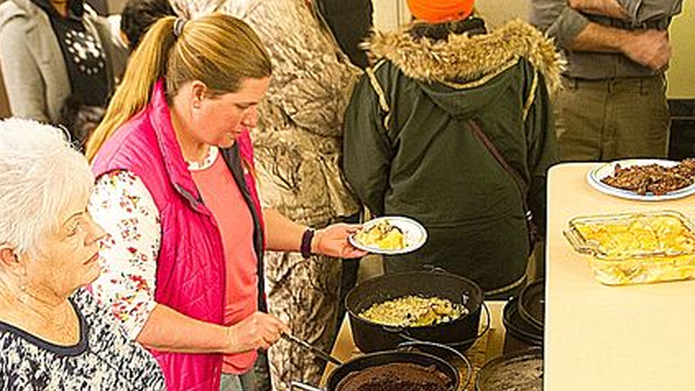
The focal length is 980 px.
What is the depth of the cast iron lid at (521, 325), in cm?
227.0
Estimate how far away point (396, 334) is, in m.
2.38
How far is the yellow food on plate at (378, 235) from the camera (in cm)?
260.5
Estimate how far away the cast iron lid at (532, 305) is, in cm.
231.7
